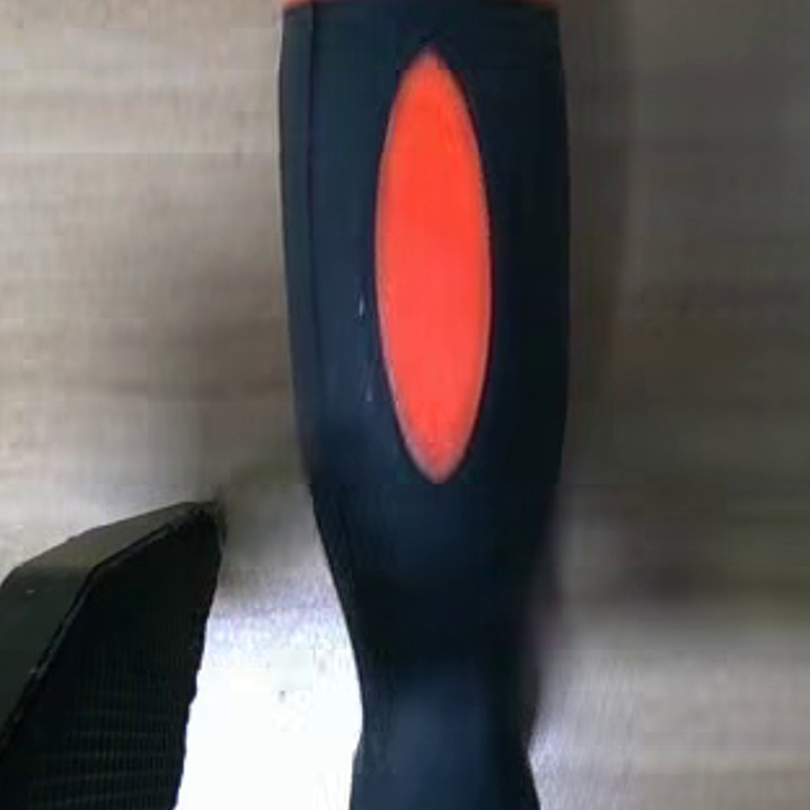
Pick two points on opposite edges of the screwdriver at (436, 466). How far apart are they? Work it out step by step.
Physical size: about 2.3 cm
Edges: (306, 472), (557, 461)
Size in the image = sqrt((557 - 306)^2 + (472 - 461)^2) = 251 px
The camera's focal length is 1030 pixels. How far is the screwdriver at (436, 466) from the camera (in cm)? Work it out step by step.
Depth = focal length * physical size / size in the image = 1030 * 2.3 / 251 = 9.4 cm
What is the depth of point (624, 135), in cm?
10.1
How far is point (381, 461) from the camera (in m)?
0.087
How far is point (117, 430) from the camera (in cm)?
10.6
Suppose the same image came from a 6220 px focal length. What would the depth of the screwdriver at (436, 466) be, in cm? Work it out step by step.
Depth = focal length * physical size / size in the image = 6220 * 2.3 / 251 = 57.0 cm
